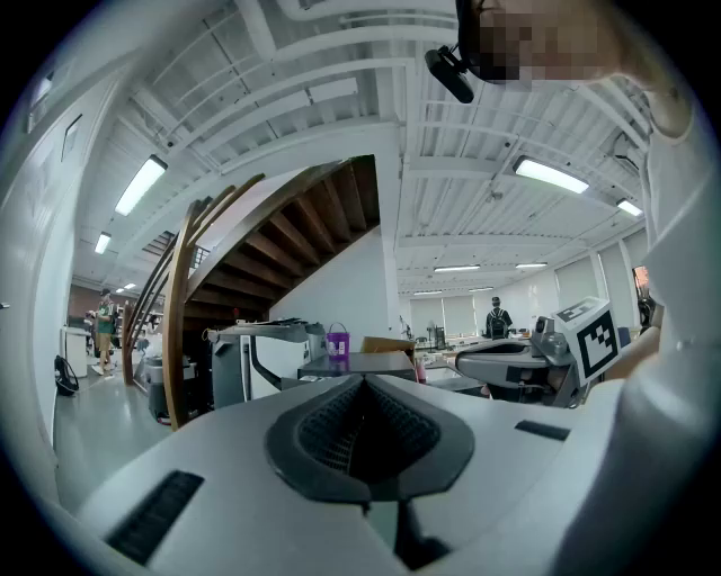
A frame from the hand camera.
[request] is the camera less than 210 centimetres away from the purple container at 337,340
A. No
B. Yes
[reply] B
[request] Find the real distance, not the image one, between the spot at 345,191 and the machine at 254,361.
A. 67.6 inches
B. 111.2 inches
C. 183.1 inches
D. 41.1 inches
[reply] A
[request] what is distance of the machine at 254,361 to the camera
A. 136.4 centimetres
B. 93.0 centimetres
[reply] B
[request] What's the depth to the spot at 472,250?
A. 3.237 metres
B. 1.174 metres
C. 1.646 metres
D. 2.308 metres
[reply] A
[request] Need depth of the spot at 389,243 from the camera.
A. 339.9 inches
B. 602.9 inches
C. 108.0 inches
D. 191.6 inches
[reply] C
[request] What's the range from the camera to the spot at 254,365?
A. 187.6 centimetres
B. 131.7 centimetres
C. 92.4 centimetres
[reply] C
